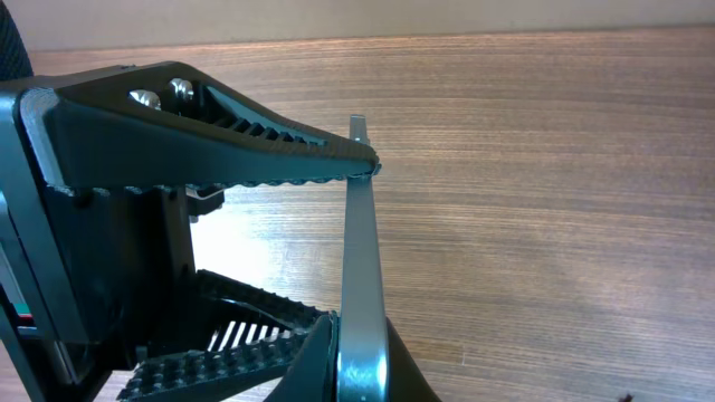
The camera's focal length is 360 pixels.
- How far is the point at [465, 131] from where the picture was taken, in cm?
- About 42.2cm.
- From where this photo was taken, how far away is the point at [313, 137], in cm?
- About 11.6cm.
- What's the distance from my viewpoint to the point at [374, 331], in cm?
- About 7.3cm.
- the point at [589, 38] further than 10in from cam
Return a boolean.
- True
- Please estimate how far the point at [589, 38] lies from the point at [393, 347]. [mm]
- About 514mm.
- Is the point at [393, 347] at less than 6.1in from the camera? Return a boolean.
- True
